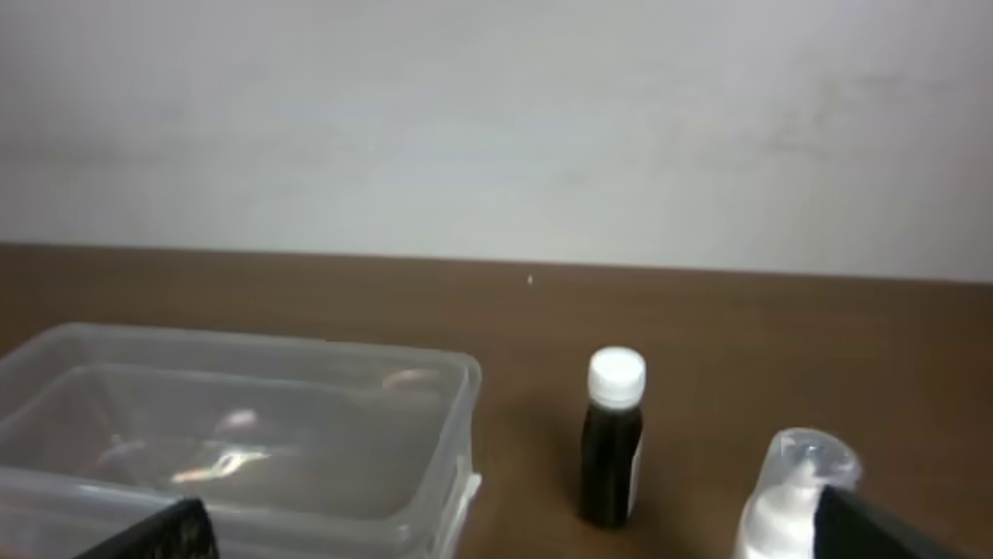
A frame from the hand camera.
<question>Is the straight-line separation between the dark bottle seen at 611,440 and the gripper's fingertips more than 23 inches? Format: JSON</question>
<answer>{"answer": false}</answer>
<question>Based on this photo, does the end effector appear right of the spray bottle seen at 785,531? Format: JSON</question>
<answer>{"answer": false}</answer>
<question>does moving the spray bottle seen at 785,531 to the dark bottle seen at 611,440 mean bringing it closer to the camera or farther from the camera? Format: JSON</question>
<answer>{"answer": "farther"}</answer>
<question>Which is it in the photo: is the dark bottle seen at 611,440 up or down from the spray bottle seen at 785,531? Format: JSON</question>
<answer>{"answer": "up"}</answer>
